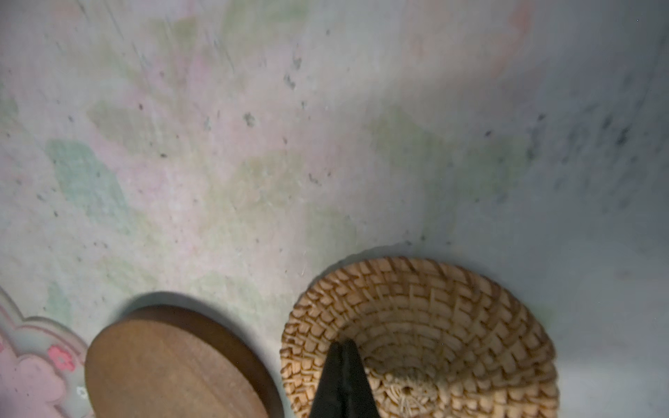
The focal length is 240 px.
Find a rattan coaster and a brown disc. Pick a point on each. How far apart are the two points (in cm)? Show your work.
Rattan coaster: pixel (458, 351), depth ≈ 8.5 cm
Brown disc: pixel (168, 366), depth ≈ 10.8 cm
Gap in the image plane ≈ 12.3 cm
Depth gap = 10.8 − 8.5 = 2.3 cm
Total distance = √(gap in the image plane² + depth gap²) = √(12.3² + 2.3²) = 12.5 cm
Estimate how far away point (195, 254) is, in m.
0.10
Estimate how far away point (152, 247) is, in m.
0.11
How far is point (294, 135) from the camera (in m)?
0.08
